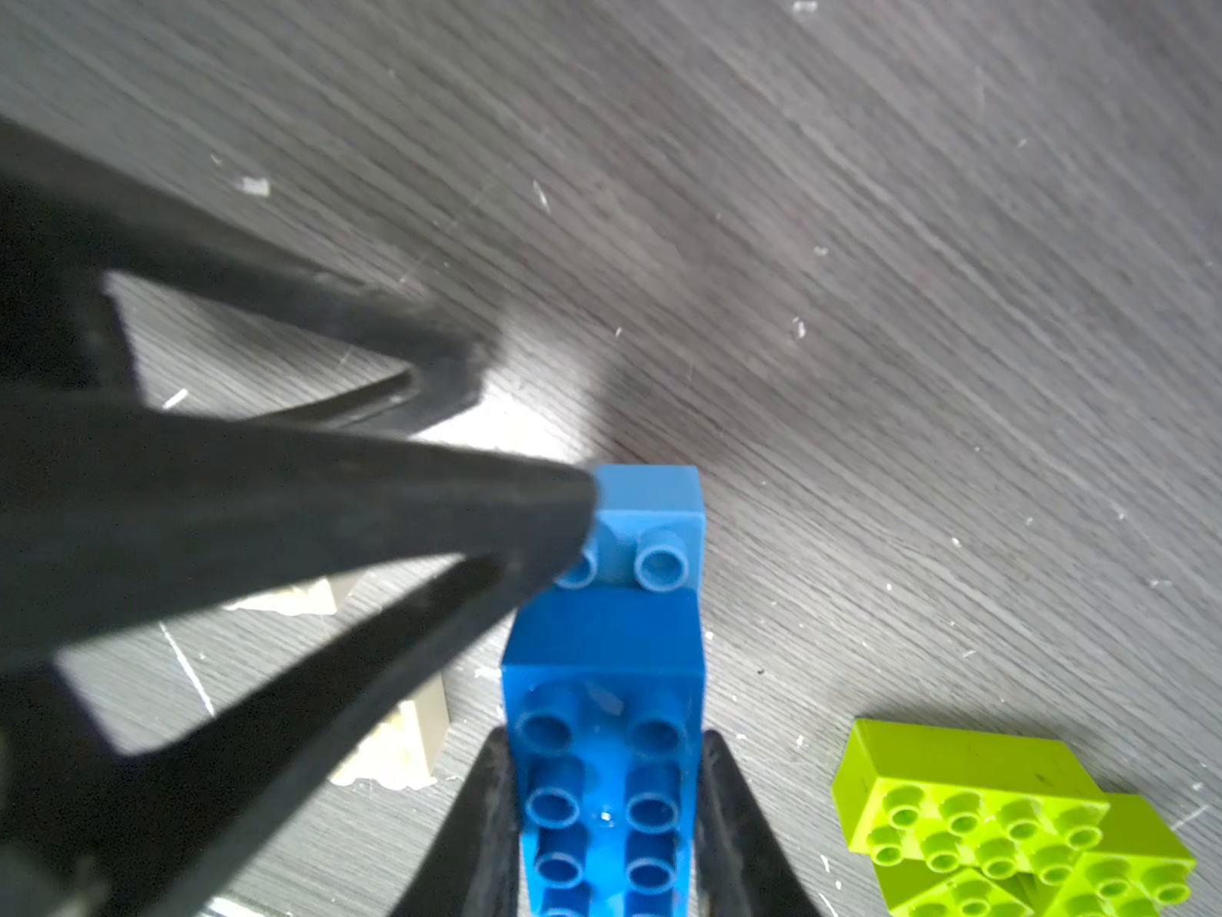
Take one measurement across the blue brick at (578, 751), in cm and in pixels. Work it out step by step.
Real span ≈ 2.8 cm
Edges: (512, 751), (700, 751)
Span in pixels = 700 - 512 = 188 px
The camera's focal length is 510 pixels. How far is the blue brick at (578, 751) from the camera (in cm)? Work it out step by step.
Depth = focal length · real span / span in pixels = 510 · 2.8 / 188 = 7.6 cm
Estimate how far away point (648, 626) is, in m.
0.08
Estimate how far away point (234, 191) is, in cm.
10.5
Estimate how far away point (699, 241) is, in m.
0.10
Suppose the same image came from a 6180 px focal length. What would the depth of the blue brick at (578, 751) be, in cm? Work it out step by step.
Depth = focal length · real span / span in pixels = 6180 · 2.8 / 188 = 92.0 cm
